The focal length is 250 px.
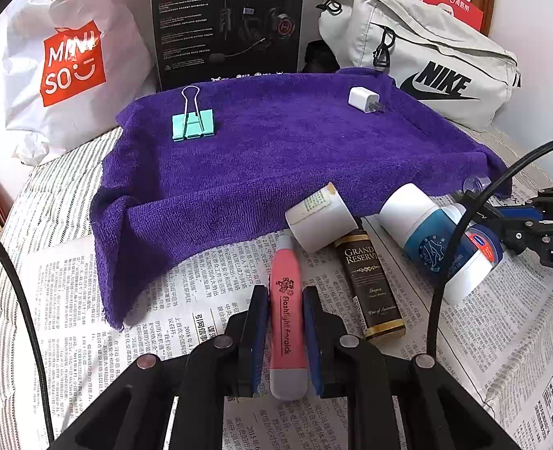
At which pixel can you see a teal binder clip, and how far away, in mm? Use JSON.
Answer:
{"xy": [192, 123], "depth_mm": 221}

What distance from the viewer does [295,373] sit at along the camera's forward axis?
0.09 metres

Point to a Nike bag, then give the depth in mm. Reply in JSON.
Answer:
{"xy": [422, 58], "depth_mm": 254}

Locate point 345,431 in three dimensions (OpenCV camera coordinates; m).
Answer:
(0.030, 0.092, 0.080)

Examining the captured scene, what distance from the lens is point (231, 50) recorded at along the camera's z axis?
286mm

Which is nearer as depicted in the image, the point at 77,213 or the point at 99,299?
the point at 99,299

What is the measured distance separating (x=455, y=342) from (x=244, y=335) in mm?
119

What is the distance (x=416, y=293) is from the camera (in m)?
0.13

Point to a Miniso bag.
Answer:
(69, 62)

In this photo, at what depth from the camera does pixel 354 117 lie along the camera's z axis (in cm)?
26.5

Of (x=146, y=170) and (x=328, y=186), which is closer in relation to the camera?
(x=328, y=186)

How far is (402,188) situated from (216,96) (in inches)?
9.07

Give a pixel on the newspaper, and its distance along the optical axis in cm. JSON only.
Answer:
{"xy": [166, 314], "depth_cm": 11.9}

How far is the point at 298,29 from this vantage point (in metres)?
0.29

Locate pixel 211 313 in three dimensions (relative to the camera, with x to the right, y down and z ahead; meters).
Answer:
(-0.034, 0.046, 0.121)

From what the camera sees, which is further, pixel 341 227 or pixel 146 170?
pixel 146 170

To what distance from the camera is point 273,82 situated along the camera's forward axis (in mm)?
272

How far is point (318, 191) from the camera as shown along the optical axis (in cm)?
13.2

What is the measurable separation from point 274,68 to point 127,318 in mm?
369

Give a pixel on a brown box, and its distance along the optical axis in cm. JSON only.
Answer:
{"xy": [371, 286], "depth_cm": 12.2}

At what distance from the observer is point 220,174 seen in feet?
0.61

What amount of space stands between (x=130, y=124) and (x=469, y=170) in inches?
12.59

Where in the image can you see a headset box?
(227, 18)
